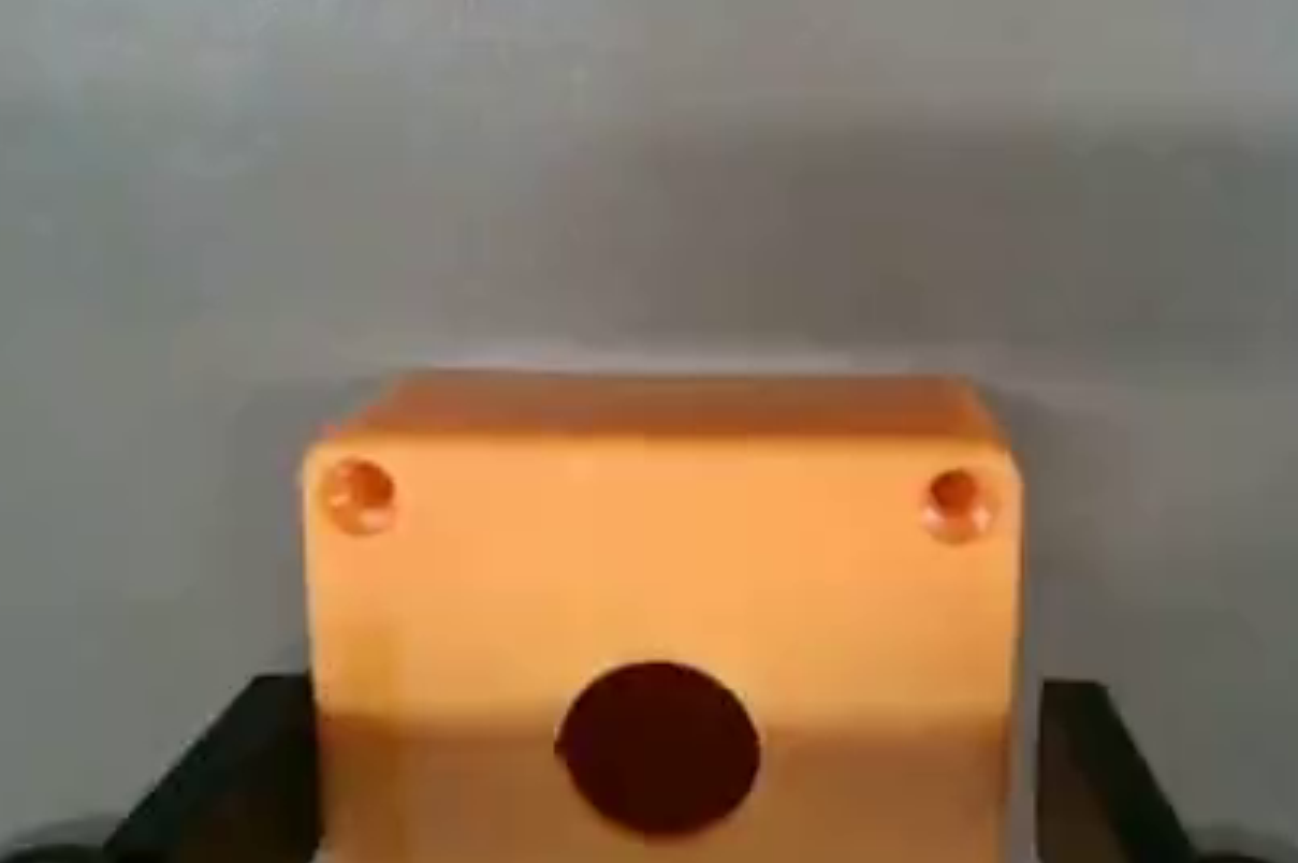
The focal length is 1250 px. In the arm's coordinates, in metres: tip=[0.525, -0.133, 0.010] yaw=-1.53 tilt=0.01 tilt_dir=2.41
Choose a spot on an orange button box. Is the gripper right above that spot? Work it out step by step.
Orange button box: at (658, 713)
Spot straight below the gripper: (686, 699)
Gap right in the picture ≈ -0.002 m
Gap up in the picture ≈ 0.007 m
Picture right, in the arm's axes = (cos(yaw), sin(yaw)) = (cos(-1.53), sin(-1.53)) = (0.041, -0.999)
Picture up, in the arm's axes = (-sin(yaw), cos(yaw)) = (0.999, 0.041)
Move = gap right · picture right + gap up · picture up = -0.002 · (0.041, -0.999) + 0.007 · (0.999, 0.041) = (0.007, 0.002) m
Goal = tip + move = (0.525, -0.133) + (0.007, 0.002) = (0.532, -0.131) m
Length of the move = √(0.007² + 0.002²) = 0.007 m
Lined up (within 0.02 m)? 0.007 < 0.02, so yes
